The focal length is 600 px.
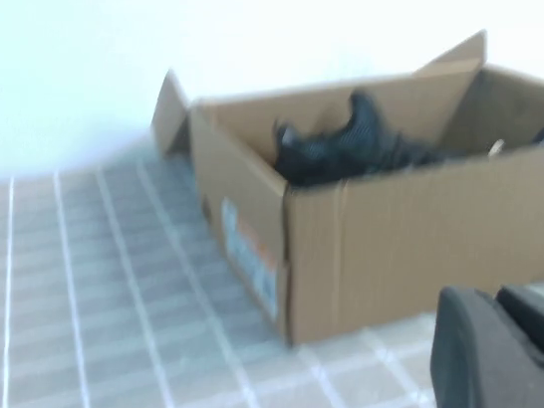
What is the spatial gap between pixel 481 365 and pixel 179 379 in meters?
0.334

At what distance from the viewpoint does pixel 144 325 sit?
0.445 meters

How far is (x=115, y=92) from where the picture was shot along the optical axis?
27.35 inches

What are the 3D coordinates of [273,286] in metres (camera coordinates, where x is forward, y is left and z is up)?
(0.412, -0.001, -0.056)

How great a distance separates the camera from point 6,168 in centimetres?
69.1

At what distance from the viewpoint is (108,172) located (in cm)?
71.0

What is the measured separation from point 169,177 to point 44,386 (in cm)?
33.6

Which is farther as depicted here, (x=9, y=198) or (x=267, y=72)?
(x=267, y=72)

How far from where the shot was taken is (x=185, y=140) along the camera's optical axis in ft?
2.104

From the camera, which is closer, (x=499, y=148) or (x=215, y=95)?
(x=499, y=148)

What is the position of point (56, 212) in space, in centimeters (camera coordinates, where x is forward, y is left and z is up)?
(62.0, 22.2, -0.9)

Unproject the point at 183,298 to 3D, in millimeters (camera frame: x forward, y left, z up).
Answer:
(475, 70, -75)

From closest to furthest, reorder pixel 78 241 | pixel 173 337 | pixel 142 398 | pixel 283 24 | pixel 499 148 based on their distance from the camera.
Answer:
1. pixel 142 398
2. pixel 173 337
3. pixel 78 241
4. pixel 499 148
5. pixel 283 24

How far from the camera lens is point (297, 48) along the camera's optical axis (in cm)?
75.0

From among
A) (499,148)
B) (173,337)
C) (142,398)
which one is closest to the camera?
(142,398)

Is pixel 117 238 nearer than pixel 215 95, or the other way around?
pixel 117 238

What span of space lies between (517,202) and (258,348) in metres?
0.210

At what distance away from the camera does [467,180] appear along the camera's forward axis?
0.413 metres

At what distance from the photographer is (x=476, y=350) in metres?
0.088

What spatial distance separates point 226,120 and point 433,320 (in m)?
0.250

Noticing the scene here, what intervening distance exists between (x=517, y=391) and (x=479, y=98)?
0.614m

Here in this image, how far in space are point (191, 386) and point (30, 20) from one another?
440 mm

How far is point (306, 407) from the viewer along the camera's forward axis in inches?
14.50
